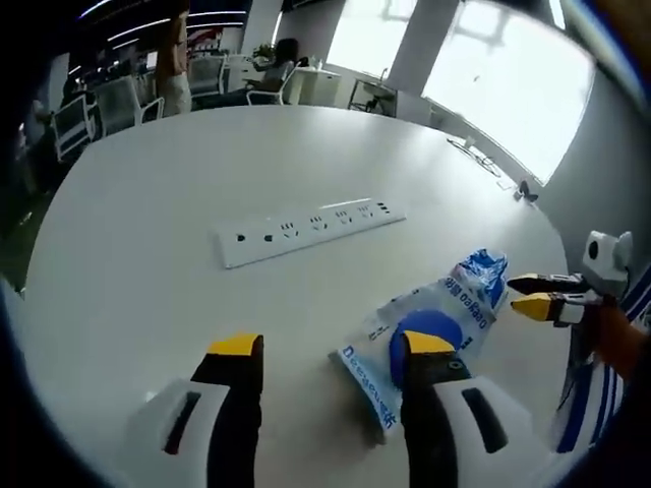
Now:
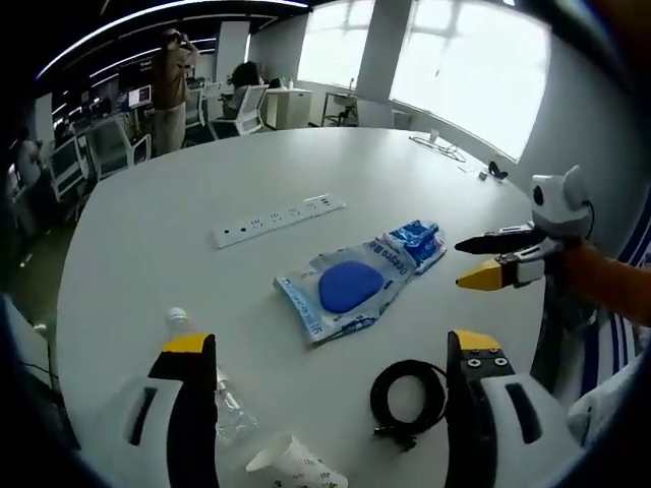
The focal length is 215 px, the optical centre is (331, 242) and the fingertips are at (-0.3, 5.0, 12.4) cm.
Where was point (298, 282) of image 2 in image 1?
[364, 349]
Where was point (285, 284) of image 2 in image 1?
[348, 356]
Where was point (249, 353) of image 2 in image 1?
[286, 452]
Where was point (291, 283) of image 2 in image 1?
[355, 352]
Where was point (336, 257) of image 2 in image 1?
[410, 302]
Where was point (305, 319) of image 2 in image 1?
[377, 413]
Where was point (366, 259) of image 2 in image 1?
[443, 305]
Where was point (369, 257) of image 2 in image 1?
[446, 302]
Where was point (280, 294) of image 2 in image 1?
[337, 370]
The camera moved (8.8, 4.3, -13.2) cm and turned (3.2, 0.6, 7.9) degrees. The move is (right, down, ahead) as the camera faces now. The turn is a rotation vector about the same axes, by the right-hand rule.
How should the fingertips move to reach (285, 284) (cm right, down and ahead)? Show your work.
Match in image 1: (348, 356)
Lens distortion: too large to triangulate
Estimated depth: about 28.4 cm
Right of the camera: about -6.3 cm
Down from the camera: about 5.7 cm
From the fingertips = (right, down, depth) - fingertips = (-6.3, 5.7, 28.4) - (-0.3, 5.0, 12.4) = (-6.0, 0.7, 16.0) cm
Between the fingers? no
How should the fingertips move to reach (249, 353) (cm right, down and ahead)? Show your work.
Match in image 1: (286, 452)
Lens distortion: too large to triangulate
Estimated depth: about 22.8 cm
Right of the camera: about -10.2 cm
Down from the camera: about 13.8 cm
From the fingertips = (right, down, depth) - fingertips = (-10.2, 13.8, 22.8) - (-0.3, 5.0, 12.4) = (-9.9, 8.8, 10.4) cm
Between the fingers? no
